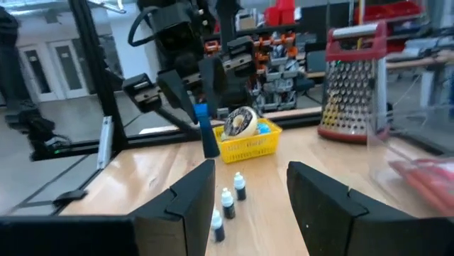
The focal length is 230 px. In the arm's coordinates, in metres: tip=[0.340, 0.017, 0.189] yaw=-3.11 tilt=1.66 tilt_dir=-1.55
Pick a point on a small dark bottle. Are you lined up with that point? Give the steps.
Small dark bottle: pixel (225, 198)
Spot straight below the gripper: below the picture
Offset right in the picture ≈ -0.033 m
Offset up in the picture ≈ 0.202 m
Picture right, in the arm's axes = (cos(yaw), sin(yaw)) = (cos(-3.11), sin(-3.11)) = (-1.000, -0.032)
Picture up, in the arm's axes = (-sin(yaw), cos(yaw)) = (0.032, -1.000)
Move = offset right × picture right + offset up × picture up = -0.033 × (-1.000, -0.032) + 0.202 × (0.032, -1.000) = (0.039, -0.201) m
Goal = tip + move = (0.340, 0.017) + (0.039, -0.201) = (0.379, -0.184) m
Distance to move = √(0.039² + (-0.201)²) = 0.205 m
Lined up (within 0.02 m)? 0.205 ≥ 0.02, so no
